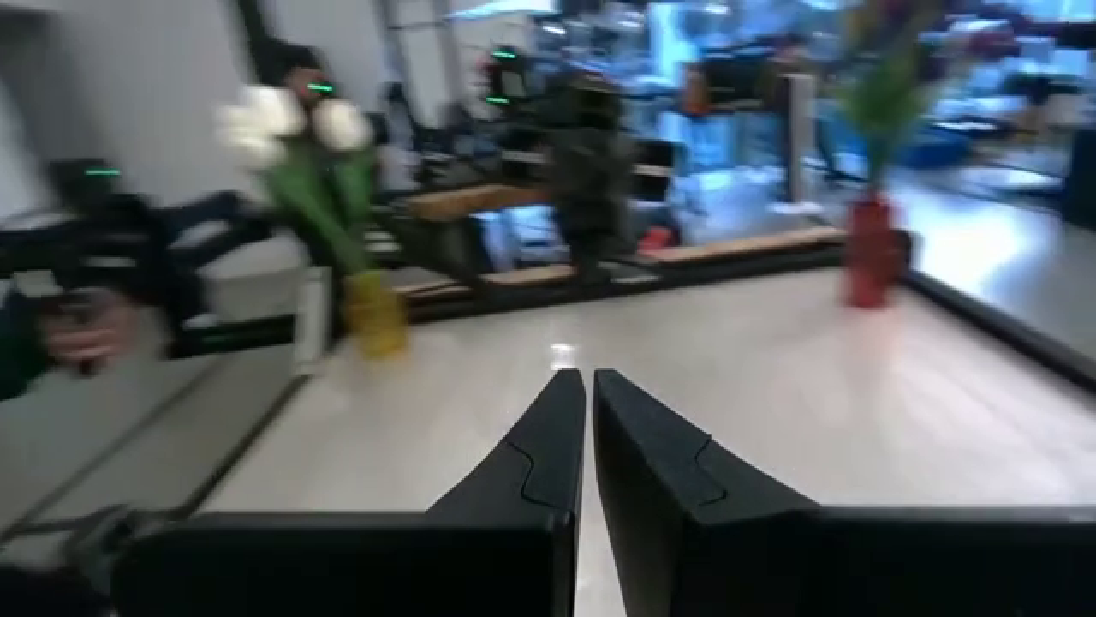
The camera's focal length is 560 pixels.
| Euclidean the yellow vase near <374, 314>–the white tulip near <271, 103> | 27.6 cm. |
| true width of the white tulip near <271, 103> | 5.7 cm. |
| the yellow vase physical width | 7.3 cm. |
